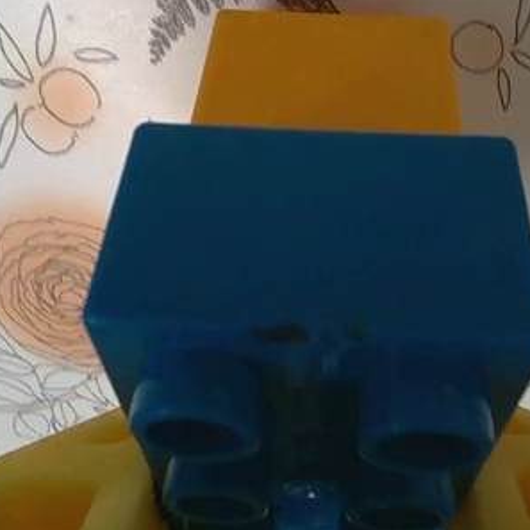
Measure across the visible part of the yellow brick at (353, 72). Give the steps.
True size ≈ 3.0 cm
Edge pixels: (203, 68), (451, 76)
Size in pixels = √((451 - 203)² + (76 - 68)²) = 248 px
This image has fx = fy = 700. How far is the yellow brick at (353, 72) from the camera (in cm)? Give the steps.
Distance = focal length · true size / size in pixels = 700 · 3.0 / 248 = 8.5 cm
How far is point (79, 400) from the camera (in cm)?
15.3
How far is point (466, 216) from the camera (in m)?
0.058
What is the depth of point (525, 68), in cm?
10.8
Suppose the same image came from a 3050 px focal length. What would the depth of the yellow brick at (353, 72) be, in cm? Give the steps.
Distance = focal length · true size / size in pixels = 3050 · 3.0 / 248 = 36.9 cm
